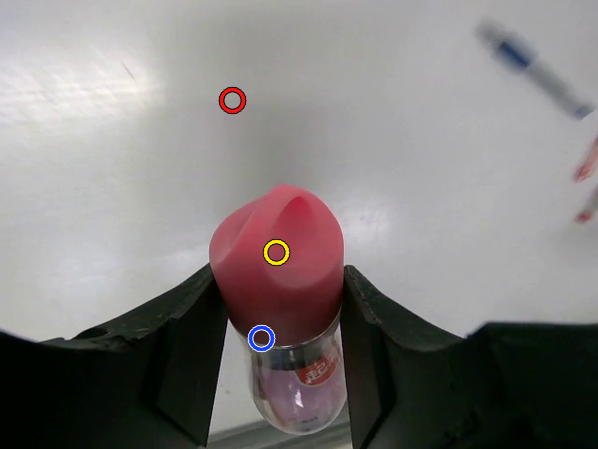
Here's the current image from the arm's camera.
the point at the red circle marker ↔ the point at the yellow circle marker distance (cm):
15.2
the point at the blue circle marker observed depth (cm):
12.7
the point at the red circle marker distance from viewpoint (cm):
23.3
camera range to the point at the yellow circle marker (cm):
11.5
